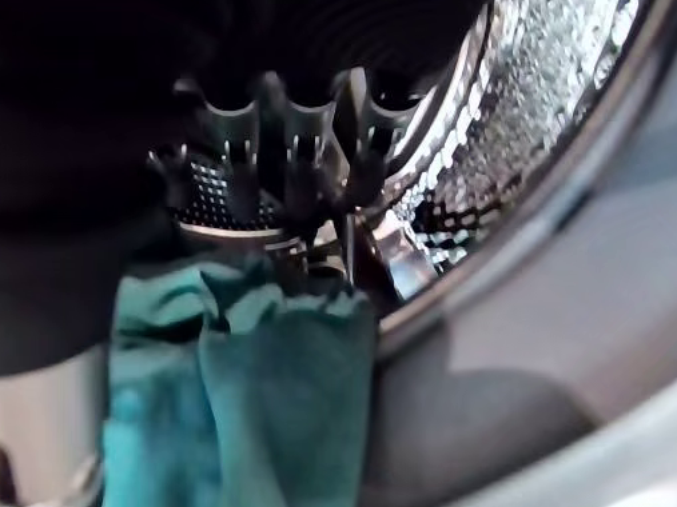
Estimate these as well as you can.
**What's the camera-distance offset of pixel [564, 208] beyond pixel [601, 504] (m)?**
Approx. 0.031 meters

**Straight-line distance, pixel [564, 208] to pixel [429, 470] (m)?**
Approx. 0.075 meters

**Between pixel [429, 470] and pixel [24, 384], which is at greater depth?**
Pixel [429, 470]

